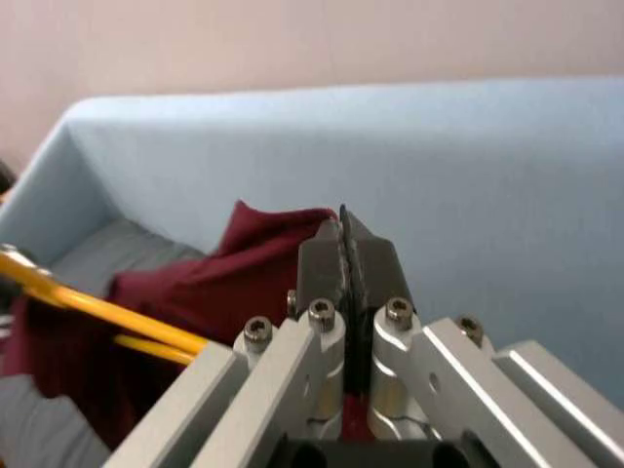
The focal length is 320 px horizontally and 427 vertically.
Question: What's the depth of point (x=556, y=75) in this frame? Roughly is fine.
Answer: 0.44 m.

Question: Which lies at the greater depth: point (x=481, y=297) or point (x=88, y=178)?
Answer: Point (x=88, y=178).

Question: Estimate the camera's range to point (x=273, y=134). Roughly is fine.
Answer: 0.67 m.

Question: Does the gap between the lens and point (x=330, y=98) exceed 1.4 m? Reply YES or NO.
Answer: NO.

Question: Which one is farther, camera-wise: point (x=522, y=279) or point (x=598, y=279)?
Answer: Point (x=522, y=279).

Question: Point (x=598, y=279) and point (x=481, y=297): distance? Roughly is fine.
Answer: 0.16 m.

